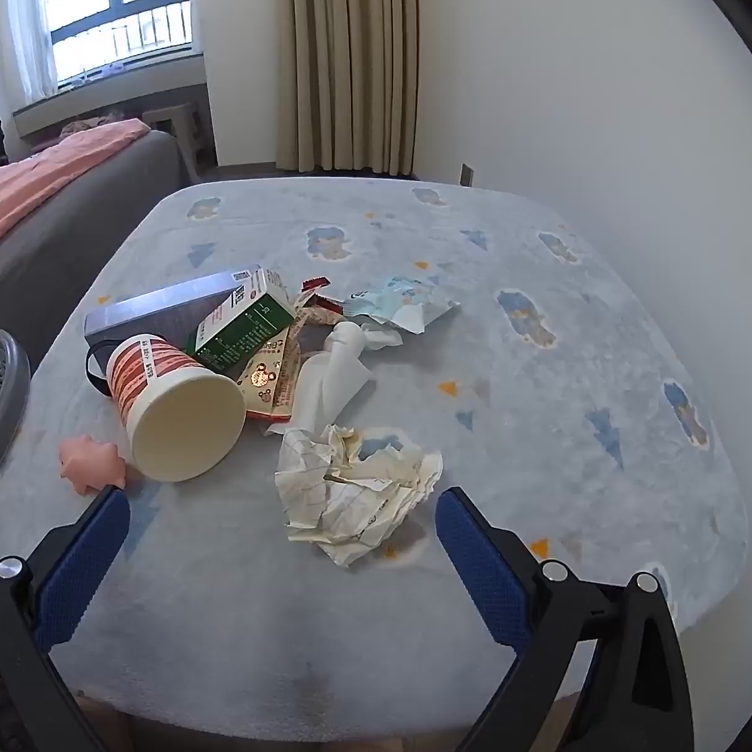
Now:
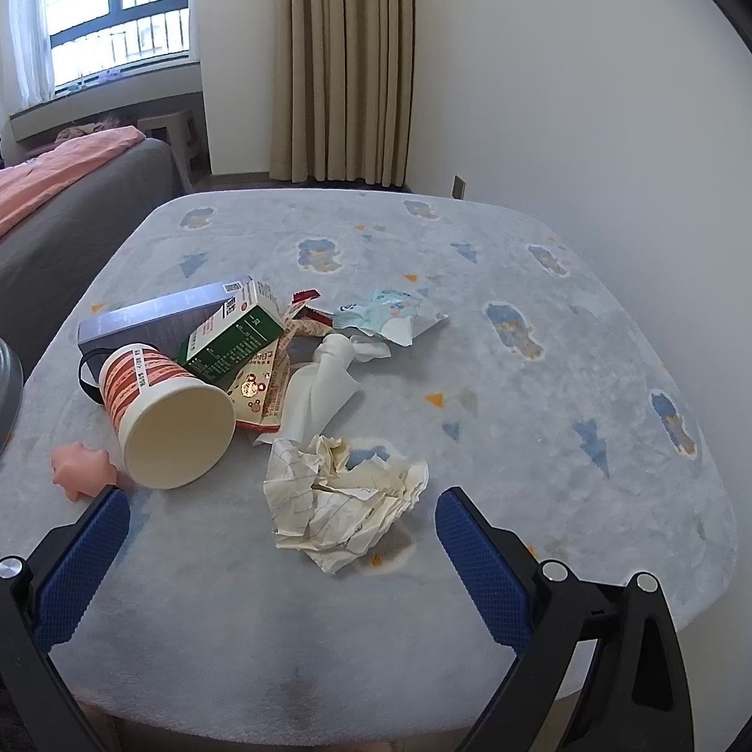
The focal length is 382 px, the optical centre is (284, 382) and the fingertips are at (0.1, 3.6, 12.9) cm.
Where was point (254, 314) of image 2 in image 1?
[264, 303]
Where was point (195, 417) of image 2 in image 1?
[204, 407]
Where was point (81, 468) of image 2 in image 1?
[89, 461]
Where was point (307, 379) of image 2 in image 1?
[318, 368]
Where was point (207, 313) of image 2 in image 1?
[216, 302]
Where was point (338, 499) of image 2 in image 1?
[352, 491]
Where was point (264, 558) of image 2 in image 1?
[276, 552]
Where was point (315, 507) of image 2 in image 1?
[328, 499]
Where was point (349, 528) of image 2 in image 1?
[362, 520]
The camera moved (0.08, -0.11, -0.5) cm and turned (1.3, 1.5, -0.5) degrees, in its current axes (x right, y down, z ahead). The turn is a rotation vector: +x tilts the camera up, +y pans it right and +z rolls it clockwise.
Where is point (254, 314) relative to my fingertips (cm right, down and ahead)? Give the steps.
Same point in image 1: (264, 303)
Lens distortion: small
With the camera's turn undone = (264, 303) rotated by (-1.3, -1.5, 0.5) degrees = (255, 312)
Disparity in y = 312 − 314 = -2 px, too small to triangulate
Estimated depth ≈ 24.6 cm
Right of the camera = (x − centre x) × depth / focal length = (254 − 284) × 24.6 / 382 = -1.9 cm
Down from the camera = (y − centre y) × depth / focal length = (314 − 382) × 24.6 / 382 = -4.4 cm
Offset = (right, down, depth) − fingertips = (-1.9, -4.4, 24.6) − (0.1, 3.6, 12.9) = (-2.0, -8.0, 11.7) cm
Would closing now pinch that exact spot? no
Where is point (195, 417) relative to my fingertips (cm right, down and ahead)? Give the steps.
Same point in image 1: (204, 407)
Lens distortion: small
With the camera's turn undone = (204, 407) rotated by (-1.3, -1.5, 0.5) degrees = (193, 415)
Disparity in x = 193 − 195 = -2 px, too small to triangulate
Estimated depth ≈ 21.0 cm
Right of the camera = (x − centre x) × depth / focal length = (195 − 284) × 21.0 / 382 = -4.9 cm
Down from the camera = (y − centre y) × depth / focal length = (417 − 382) × 21.0 / 382 = 1.9 cm
Offset = (right, down, depth) − fingertips = (-4.9, 1.9, 21.0) − (0.1, 3.6, 12.9) = (-5.0, -1.7, 8.1) cm
Would closing now pinch that exact spot? no
